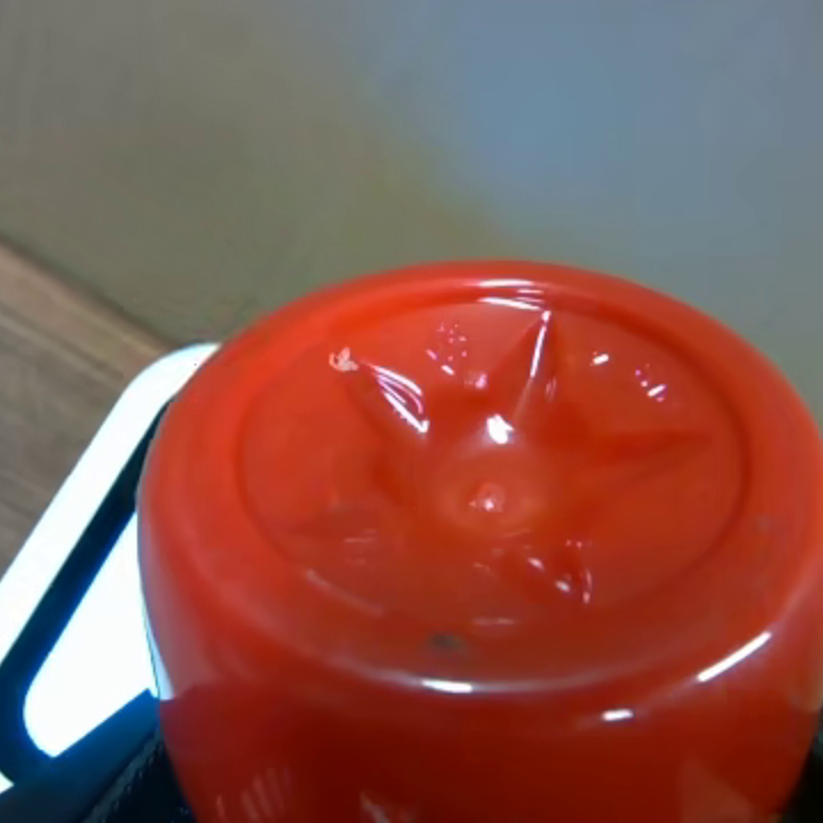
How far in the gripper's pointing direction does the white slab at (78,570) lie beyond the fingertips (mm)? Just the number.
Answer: 44
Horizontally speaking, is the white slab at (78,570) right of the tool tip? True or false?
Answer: false
